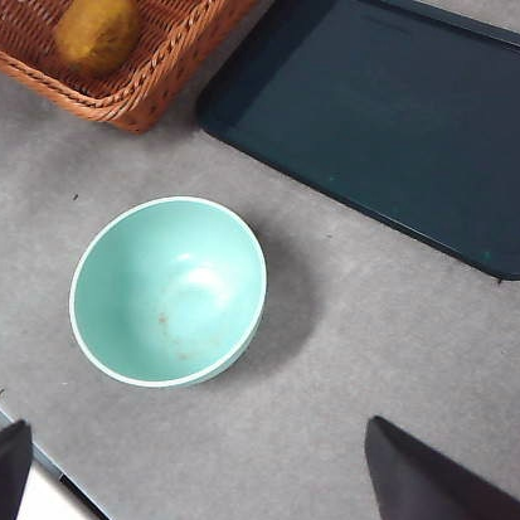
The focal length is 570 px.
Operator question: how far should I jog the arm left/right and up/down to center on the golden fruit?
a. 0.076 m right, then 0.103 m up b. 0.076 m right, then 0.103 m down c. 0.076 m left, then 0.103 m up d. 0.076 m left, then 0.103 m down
c. 0.076 m left, then 0.103 m up

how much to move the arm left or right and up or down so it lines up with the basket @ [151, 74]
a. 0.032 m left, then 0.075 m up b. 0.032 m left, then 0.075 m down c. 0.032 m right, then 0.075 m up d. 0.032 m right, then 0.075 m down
a. 0.032 m left, then 0.075 m up

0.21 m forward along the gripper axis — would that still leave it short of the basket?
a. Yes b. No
a. Yes

